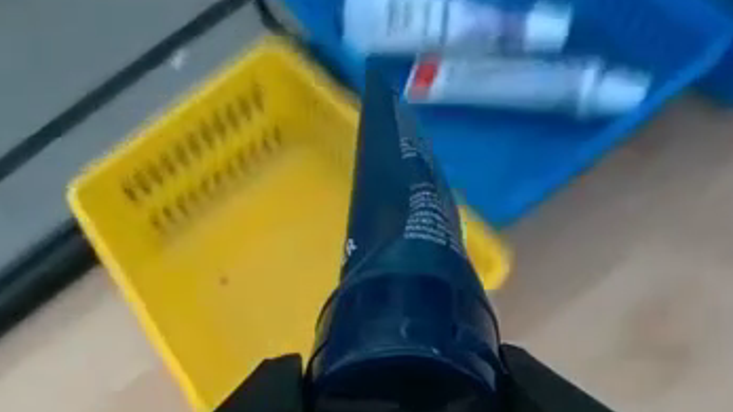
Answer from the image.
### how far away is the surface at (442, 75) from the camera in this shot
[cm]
31.6 cm

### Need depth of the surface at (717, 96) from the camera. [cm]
30.3 cm

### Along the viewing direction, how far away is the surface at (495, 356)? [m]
0.094 m

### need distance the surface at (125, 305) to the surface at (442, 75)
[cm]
18.2 cm

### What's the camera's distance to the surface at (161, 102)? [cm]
157.1 cm

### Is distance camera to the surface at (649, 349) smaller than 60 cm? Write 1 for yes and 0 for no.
1

